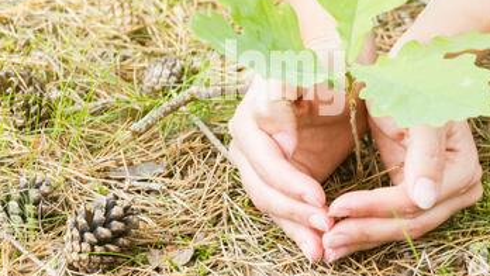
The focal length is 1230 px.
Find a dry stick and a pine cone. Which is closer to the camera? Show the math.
Dry stick: pixel (182, 103), depth ≈ 105.1 cm
Pine cone: pixel (99, 234), depth ≈ 91.2 cm
Comparison: 91.2 < 105.1
Closer: pine cone
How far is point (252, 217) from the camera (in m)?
0.969
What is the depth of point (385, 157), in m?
0.975
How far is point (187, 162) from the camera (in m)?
1.025
